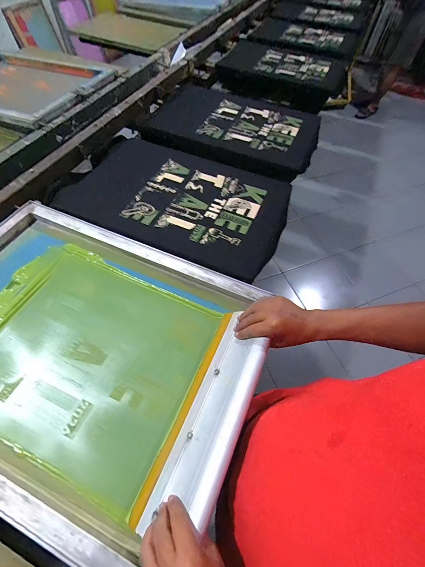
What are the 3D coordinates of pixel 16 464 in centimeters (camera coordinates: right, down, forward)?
(-31.6, 29.3, 41.9)

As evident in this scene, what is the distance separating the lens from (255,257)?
2.274 feet

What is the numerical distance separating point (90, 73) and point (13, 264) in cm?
97.1

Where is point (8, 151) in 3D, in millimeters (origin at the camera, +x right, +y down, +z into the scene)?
(-621, -401, 790)

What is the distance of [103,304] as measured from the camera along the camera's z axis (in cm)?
57.8

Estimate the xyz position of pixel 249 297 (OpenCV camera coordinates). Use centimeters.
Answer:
(8.1, 3.0, 57.1)

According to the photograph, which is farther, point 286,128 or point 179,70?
point 179,70

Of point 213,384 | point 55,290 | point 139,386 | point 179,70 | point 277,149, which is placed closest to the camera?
point 213,384

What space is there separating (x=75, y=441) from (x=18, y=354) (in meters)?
0.208

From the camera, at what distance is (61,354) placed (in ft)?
1.685

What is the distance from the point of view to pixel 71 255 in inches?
25.14

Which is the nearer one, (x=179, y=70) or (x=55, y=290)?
(x=55, y=290)

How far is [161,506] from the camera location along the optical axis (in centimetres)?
33.5

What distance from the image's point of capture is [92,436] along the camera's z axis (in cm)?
44.2

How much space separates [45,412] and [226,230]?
1.837 feet

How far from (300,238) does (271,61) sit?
1052 mm

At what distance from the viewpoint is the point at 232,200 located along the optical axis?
30.55 inches

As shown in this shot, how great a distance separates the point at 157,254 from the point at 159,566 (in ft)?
1.677

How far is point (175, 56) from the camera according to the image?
1.347m

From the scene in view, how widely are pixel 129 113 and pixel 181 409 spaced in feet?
3.534

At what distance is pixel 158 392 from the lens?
1.583 feet

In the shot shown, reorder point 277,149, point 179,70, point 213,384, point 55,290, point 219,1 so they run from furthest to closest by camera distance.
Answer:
point 219,1, point 179,70, point 277,149, point 55,290, point 213,384

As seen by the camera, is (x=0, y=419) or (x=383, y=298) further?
(x=383, y=298)
